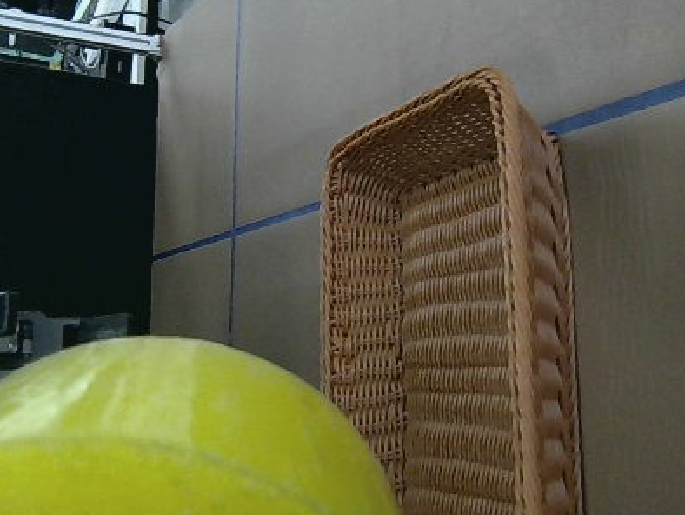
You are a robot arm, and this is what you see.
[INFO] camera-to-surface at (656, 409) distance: 45 cm
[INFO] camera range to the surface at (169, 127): 137 cm
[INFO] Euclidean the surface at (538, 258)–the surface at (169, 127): 100 cm
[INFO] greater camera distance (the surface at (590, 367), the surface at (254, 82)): the surface at (254, 82)
